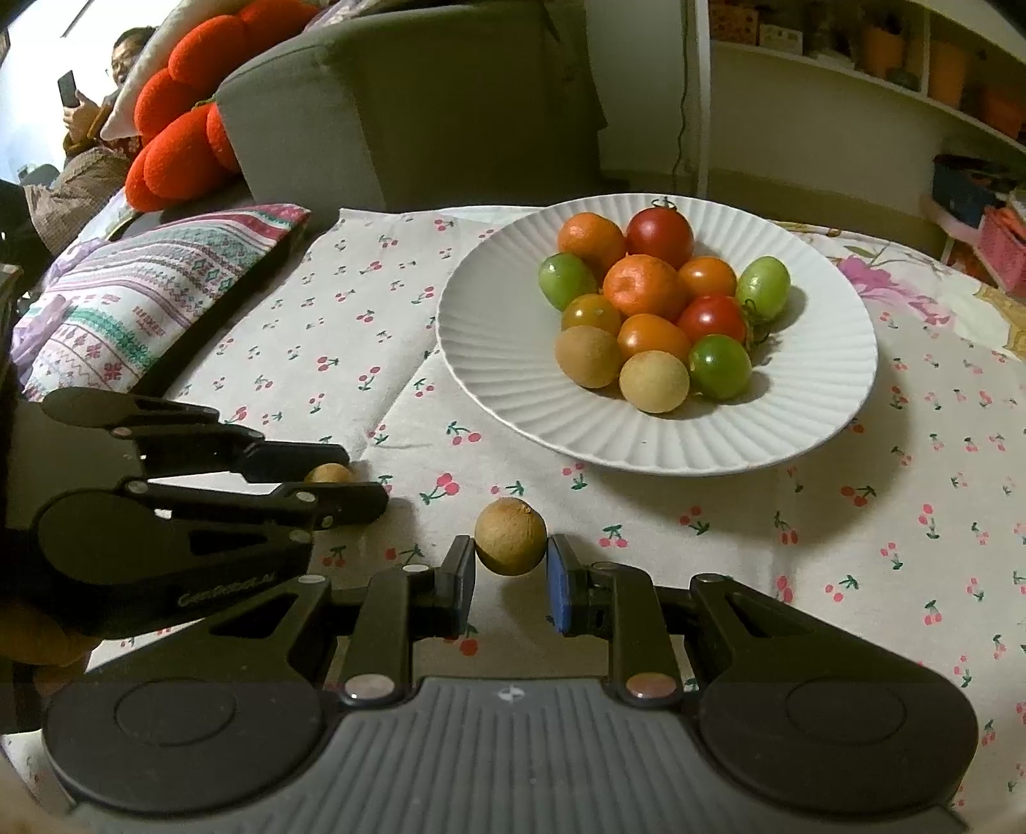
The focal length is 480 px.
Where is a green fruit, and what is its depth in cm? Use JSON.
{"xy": [564, 276], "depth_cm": 22.5}
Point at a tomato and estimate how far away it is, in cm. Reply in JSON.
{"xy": [714, 314], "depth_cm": 19.7}
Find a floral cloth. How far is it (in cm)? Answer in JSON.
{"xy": [896, 531], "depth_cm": 15.5}
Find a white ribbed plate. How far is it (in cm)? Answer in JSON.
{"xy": [497, 323], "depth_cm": 22.6}
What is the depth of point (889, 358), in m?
0.219
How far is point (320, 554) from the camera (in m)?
0.193
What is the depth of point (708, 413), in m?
0.182
